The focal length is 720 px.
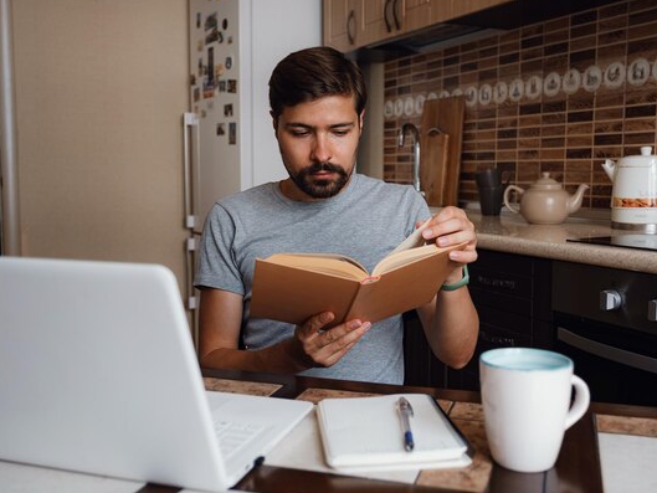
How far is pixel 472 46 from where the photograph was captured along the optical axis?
2.79m

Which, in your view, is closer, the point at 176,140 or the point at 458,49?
the point at 458,49

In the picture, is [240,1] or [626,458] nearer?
[626,458]

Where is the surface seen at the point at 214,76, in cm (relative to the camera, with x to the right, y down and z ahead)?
(-52, -77, 326)

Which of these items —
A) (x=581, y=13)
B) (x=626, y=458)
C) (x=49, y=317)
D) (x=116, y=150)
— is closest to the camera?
(x=49, y=317)

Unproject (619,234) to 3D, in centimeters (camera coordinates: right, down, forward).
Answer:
(75, -3, 185)

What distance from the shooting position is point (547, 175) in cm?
224

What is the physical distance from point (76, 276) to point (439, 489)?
35cm

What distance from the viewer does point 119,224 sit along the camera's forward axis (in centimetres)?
364

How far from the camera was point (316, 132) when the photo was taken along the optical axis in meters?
1.38

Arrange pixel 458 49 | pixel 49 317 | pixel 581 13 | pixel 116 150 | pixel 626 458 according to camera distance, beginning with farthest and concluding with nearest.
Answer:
pixel 116 150 > pixel 458 49 > pixel 581 13 > pixel 626 458 > pixel 49 317

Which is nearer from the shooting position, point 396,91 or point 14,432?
point 14,432

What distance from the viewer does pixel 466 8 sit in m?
2.32

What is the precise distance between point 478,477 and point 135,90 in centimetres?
333

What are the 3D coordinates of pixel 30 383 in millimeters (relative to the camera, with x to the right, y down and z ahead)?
(-252, 116, 615)

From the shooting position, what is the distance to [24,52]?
3.40 meters

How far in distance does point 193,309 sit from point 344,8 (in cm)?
165

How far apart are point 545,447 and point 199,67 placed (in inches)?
123

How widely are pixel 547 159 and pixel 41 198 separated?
7.76 feet

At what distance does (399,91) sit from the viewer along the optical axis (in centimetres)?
323

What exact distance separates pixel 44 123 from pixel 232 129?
41.4 inches

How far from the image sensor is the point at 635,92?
7.05ft

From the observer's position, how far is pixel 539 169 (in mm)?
2523
